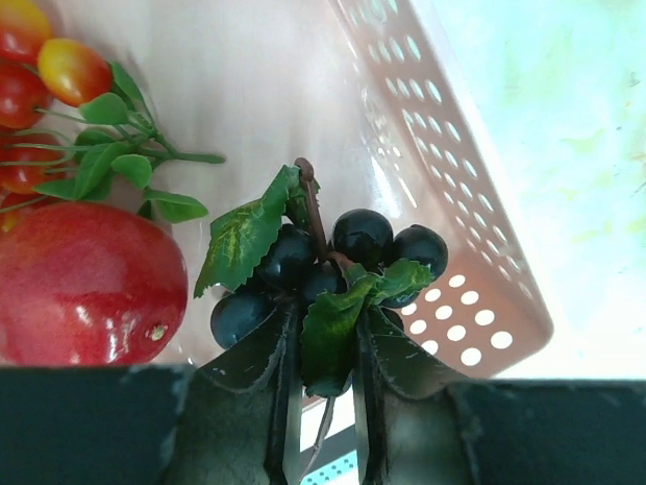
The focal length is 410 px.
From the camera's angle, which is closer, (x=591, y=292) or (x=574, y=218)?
(x=574, y=218)

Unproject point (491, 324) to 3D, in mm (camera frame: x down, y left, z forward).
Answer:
(37, -76, 181)

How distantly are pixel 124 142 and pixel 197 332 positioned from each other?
115 millimetres

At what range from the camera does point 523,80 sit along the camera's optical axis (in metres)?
0.198

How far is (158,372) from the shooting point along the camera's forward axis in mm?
34

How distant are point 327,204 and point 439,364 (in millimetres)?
141

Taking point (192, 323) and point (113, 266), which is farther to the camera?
point (192, 323)

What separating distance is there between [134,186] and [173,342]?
0.339ft

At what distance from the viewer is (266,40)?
17.9 cm

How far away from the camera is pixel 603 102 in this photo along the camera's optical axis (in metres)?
0.206

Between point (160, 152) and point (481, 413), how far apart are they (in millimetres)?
189

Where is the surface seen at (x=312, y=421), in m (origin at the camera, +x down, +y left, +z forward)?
(0.090, 0.006, 0.203)

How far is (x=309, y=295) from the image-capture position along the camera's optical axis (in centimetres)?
12.8

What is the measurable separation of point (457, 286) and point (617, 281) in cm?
12.3

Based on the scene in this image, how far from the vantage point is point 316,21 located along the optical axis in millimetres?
178

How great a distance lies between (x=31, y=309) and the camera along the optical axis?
14.0 cm

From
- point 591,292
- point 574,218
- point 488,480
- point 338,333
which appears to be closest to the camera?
point 488,480

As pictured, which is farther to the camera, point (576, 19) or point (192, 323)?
point (192, 323)

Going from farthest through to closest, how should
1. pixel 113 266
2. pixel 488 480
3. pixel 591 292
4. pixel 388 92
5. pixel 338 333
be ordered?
1. pixel 591 292
2. pixel 388 92
3. pixel 113 266
4. pixel 338 333
5. pixel 488 480

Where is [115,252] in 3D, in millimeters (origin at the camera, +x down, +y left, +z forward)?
(4, 77, 152)

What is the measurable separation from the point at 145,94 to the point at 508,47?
0.559ft

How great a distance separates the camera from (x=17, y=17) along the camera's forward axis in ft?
0.489

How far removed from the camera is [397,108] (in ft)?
0.604
